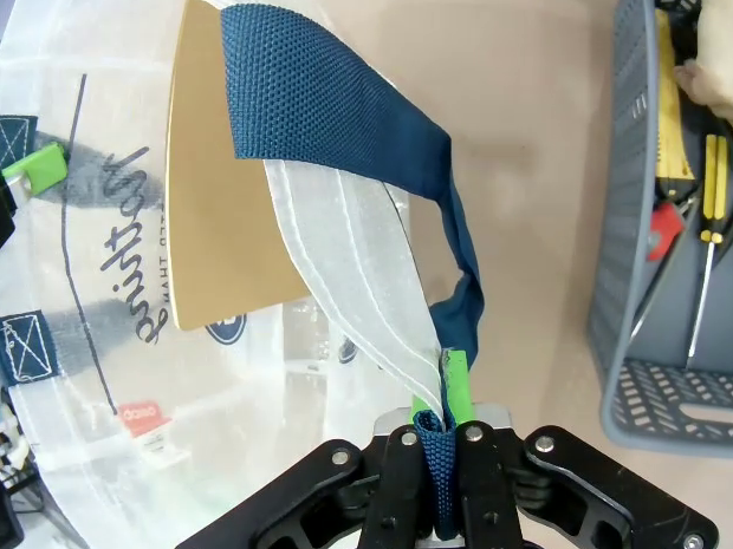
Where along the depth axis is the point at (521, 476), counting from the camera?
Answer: The camera is 9.4 centimeters from the point at (521, 476).
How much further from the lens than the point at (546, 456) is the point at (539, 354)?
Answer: 21.6 centimeters behind.
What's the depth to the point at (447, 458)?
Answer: The point at (447, 458) sits about 9.9 centimeters away.
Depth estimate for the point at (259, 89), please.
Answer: The point at (259, 89) sits about 8.1 centimeters away.
